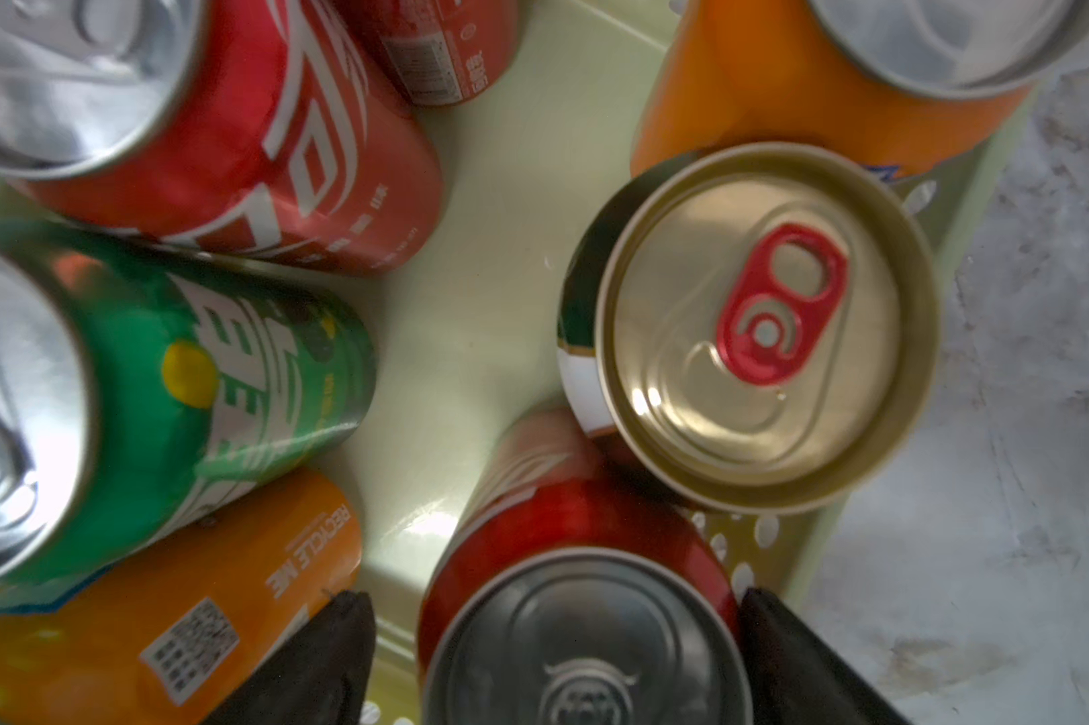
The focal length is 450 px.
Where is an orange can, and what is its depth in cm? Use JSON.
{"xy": [102, 661], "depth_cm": 8.7}
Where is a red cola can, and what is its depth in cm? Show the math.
Pixel: (581, 658)
Endpoints: (430, 584), (730, 584)
Apparent size = 730 - 430 = 300 px
Real size: about 5.4 cm
Distance = focal length * real size / apparent size = 450 * 5.4 / 300 = 8.1 cm
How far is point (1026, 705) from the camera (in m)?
0.198
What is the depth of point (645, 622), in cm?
7.4
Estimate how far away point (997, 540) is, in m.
0.194
